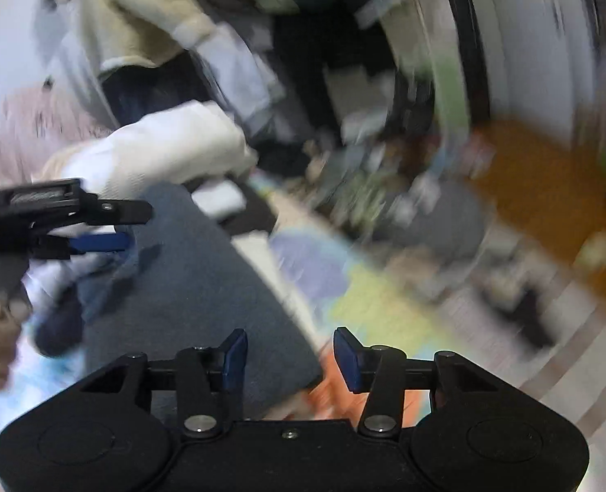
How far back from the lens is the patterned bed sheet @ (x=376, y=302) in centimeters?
It's about 23.8 cm away.
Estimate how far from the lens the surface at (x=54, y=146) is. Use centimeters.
Estimated at 67.3 cm.
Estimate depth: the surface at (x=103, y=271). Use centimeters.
Looks like 26.3 cm.
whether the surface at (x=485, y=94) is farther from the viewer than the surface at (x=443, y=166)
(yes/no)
yes
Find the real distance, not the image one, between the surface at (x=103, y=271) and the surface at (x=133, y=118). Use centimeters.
Looks like 79.5 cm.
